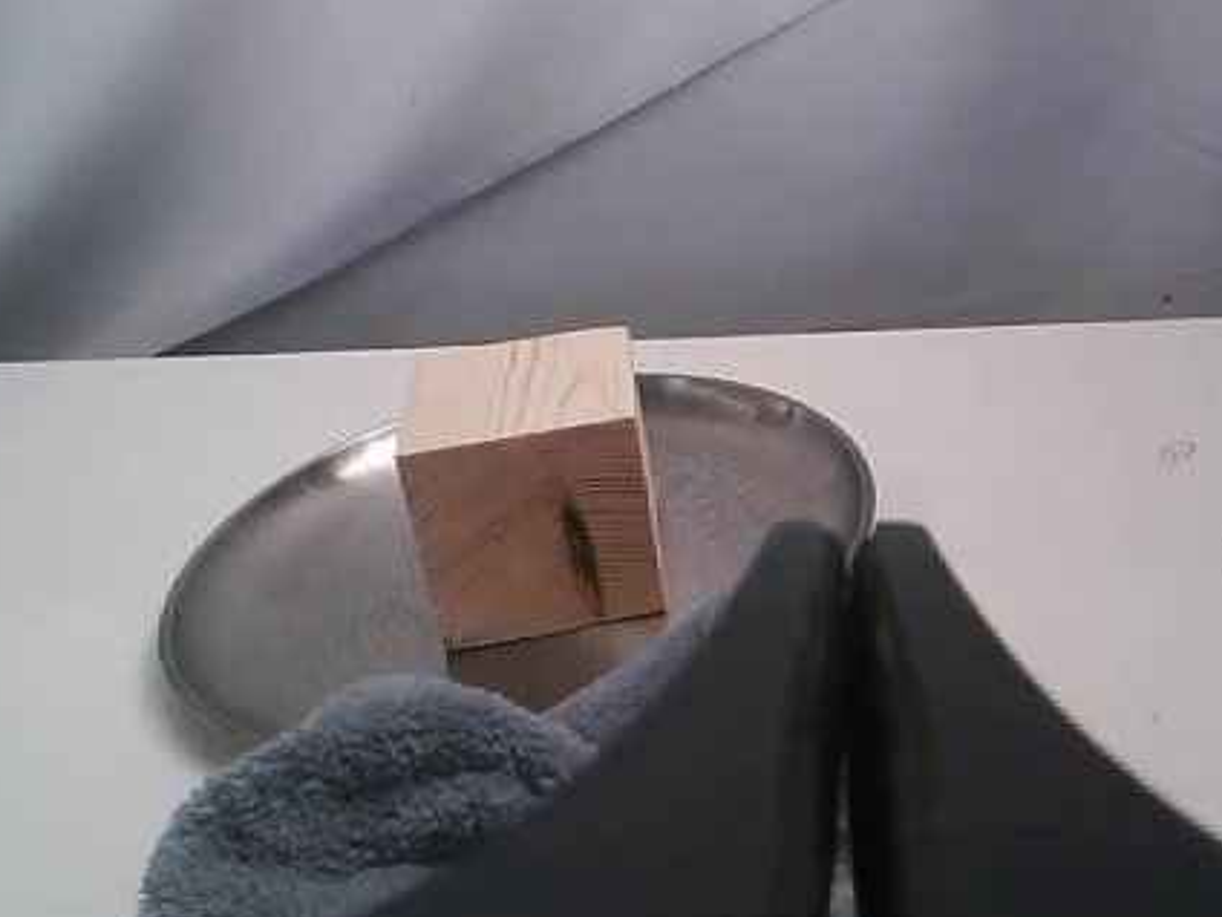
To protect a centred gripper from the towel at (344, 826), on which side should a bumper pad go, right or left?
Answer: left
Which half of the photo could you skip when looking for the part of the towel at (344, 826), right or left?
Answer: right
